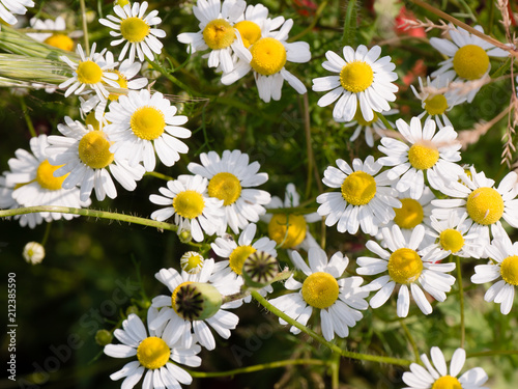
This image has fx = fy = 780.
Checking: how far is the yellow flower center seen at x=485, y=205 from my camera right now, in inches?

7.4 inches.

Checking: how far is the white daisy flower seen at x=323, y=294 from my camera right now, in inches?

7.5 inches.

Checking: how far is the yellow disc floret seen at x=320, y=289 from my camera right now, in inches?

7.5 inches.

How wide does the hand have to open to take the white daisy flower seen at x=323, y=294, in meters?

0.022 meters.

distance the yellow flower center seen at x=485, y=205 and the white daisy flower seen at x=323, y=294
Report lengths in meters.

0.044 meters.

